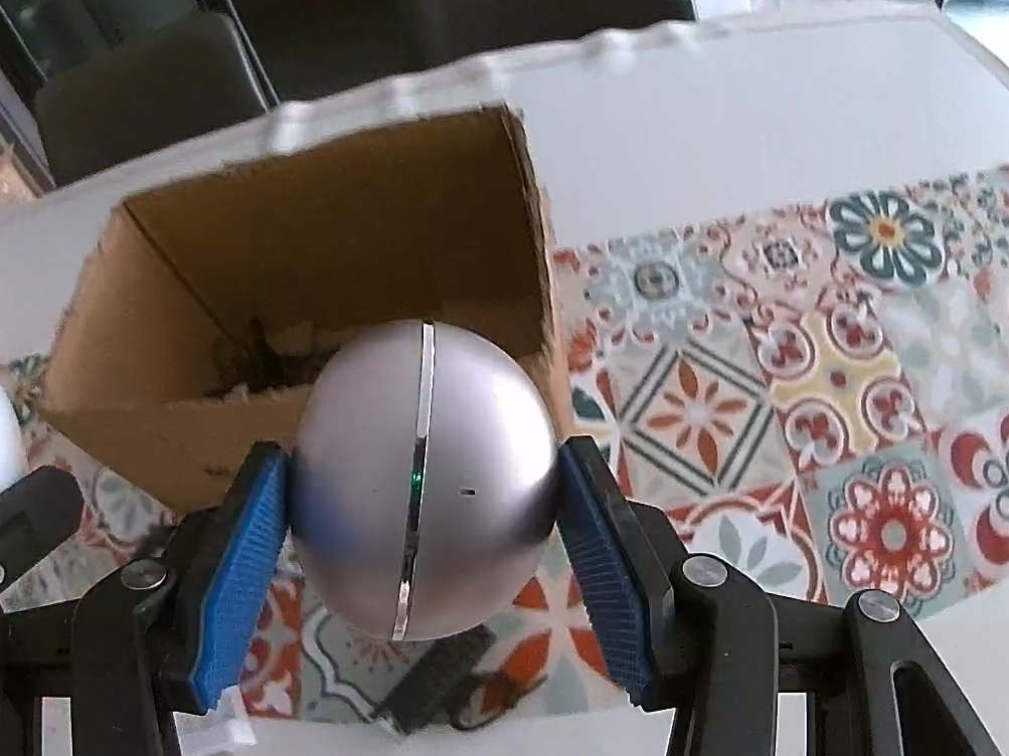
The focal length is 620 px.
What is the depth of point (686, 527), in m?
0.279
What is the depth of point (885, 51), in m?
0.468
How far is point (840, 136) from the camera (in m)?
0.416
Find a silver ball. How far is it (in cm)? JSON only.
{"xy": [401, 557], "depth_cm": 10.4}
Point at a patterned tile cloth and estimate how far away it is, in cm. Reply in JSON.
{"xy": [904, 389], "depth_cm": 27.8}
